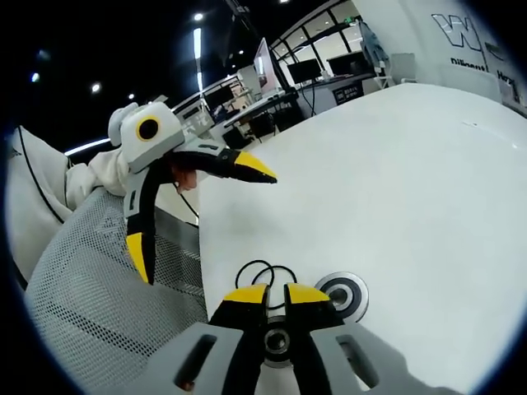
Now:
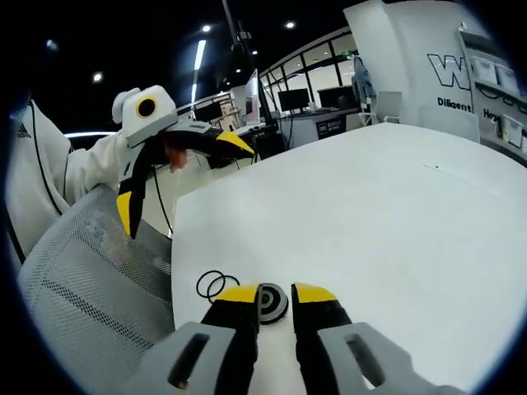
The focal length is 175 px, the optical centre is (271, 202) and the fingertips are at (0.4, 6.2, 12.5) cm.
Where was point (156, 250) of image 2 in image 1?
[180, 242]
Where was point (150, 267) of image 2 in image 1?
[173, 260]
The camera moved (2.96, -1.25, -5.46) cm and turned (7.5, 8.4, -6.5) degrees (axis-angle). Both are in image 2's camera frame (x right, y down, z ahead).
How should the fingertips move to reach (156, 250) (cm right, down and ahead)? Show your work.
Same point in image 1: (180, 242)
Lens distortion: too large to triangulate
Depth ≈ 27.1 cm
Right of the camera ≈ -21.7 cm
Down from the camera ≈ 9.1 cm
Offset = (right, down, depth) − fingertips = (-21.7, 9.1, 27.1) − (0.4, 6.2, 12.5) = (-22.1, 2.9, 14.6) cm
Between the fingers? no
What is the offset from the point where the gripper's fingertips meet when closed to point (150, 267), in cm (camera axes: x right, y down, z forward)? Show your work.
Same point in image 1: (173, 260)
Lens distortion: too large to triangulate
Depth ≈ 23.2 cm
Right of the camera ≈ -20.7 cm
Down from the camera ≈ 11.1 cm
Offset = (right, down, depth) − fingertips = (-20.7, 11.1, 23.2) − (0.4, 6.2, 12.5) = (-21.1, 4.9, 10.7) cm
Between the fingers? no
